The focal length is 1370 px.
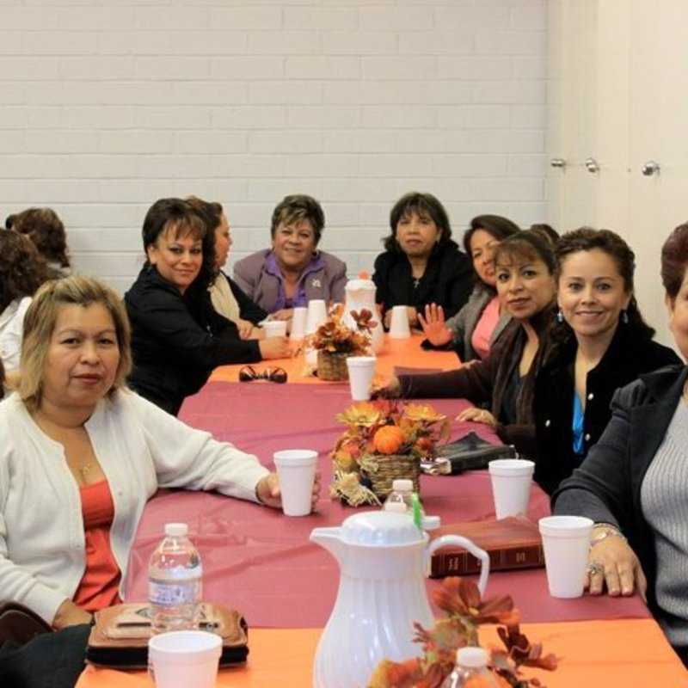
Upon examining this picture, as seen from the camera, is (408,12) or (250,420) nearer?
(250,420)

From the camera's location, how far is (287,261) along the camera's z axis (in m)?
7.13

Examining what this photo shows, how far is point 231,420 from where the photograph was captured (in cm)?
404

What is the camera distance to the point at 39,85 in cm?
802

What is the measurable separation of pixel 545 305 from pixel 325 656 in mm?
2905

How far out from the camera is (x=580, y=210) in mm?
7035

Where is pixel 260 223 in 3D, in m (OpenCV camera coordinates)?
(-0.50, -0.72, 8.10)

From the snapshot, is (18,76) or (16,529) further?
(18,76)

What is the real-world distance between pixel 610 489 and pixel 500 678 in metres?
1.37

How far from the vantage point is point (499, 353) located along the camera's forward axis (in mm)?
4633

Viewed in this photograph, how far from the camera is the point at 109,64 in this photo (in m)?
8.01

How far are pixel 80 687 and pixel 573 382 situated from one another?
6.92ft

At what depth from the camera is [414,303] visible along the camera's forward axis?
718 cm

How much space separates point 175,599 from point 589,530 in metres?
0.66

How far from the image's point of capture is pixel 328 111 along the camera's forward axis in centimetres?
805

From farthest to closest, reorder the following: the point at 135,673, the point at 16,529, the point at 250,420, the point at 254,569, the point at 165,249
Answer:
the point at 165,249, the point at 250,420, the point at 16,529, the point at 254,569, the point at 135,673

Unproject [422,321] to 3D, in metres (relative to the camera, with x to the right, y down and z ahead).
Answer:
(0.36, -0.10, 6.19)

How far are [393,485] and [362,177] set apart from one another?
5.75 metres

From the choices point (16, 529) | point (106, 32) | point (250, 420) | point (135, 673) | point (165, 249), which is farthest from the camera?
point (106, 32)

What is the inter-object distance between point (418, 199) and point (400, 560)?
5600 millimetres

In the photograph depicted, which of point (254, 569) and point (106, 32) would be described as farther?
point (106, 32)

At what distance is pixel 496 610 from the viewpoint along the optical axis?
138cm

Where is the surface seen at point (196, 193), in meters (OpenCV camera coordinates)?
(-0.87, -0.89, 8.08)
